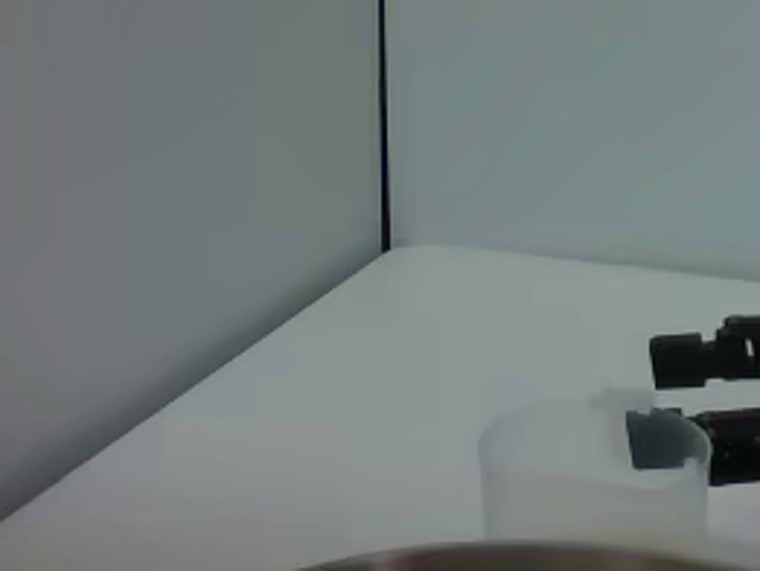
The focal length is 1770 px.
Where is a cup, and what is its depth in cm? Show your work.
Position in the image: (592, 476)
Edges: (477, 458), (707, 475)
Size in pixels = sqrt((707 - 477)^2 + (475 - 458)^2) = 231 px
Real size: about 7.5 cm
Depth = focal length * real size / size in pixels = 1770 * 7.5 / 231 = 57.5 cm
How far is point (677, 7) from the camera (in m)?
0.861
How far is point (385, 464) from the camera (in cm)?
70.0
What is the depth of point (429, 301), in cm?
87.4
